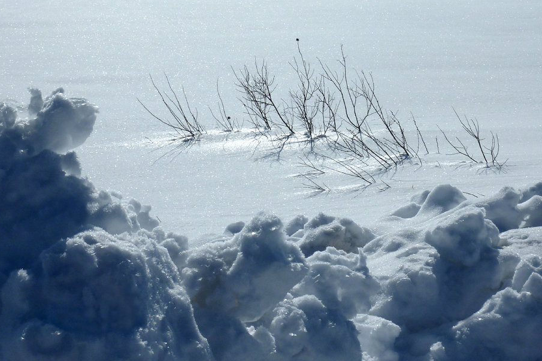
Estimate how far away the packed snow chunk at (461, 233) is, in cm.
238.5
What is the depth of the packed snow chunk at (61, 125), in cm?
206.4
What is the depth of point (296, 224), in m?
3.039
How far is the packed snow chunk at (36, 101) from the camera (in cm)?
214.3
